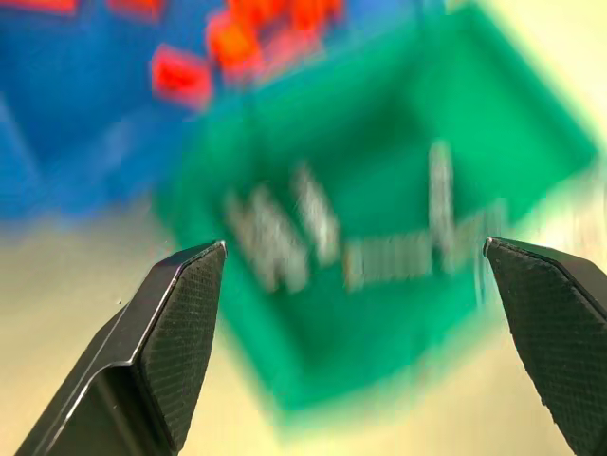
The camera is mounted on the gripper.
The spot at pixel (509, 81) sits 19.0 cm from the camera.
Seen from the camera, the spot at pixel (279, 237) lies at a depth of 19.9 cm.
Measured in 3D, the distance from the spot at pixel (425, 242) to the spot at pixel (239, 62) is 15.2 cm.
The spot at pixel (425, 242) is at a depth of 21.4 cm.
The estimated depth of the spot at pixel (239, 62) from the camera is 22.1 cm.
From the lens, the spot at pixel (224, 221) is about 19.7 cm away.
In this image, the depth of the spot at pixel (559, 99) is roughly 18.2 cm.
